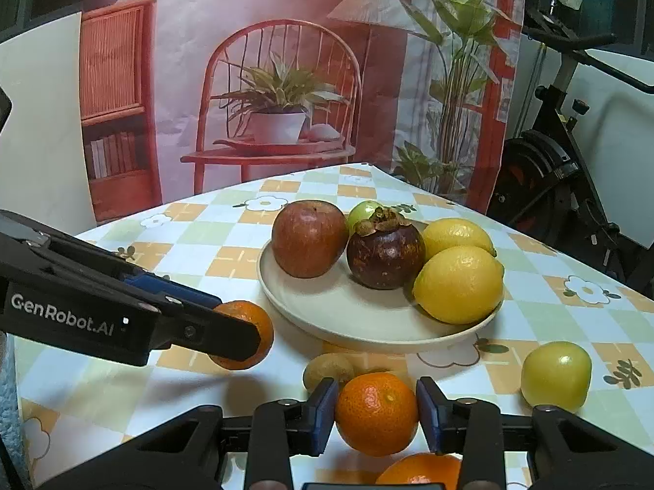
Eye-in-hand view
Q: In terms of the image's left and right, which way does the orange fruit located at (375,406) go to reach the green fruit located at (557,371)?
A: right
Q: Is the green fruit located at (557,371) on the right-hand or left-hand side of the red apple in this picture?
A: right
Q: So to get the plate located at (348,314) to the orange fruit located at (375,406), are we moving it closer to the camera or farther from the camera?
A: closer
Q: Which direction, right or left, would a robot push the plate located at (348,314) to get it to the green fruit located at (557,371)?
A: right
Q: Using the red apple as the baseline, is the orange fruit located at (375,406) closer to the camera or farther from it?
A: closer
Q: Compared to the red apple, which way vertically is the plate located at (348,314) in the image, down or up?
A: down
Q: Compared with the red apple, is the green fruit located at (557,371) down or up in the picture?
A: down
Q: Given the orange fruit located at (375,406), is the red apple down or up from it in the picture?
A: up
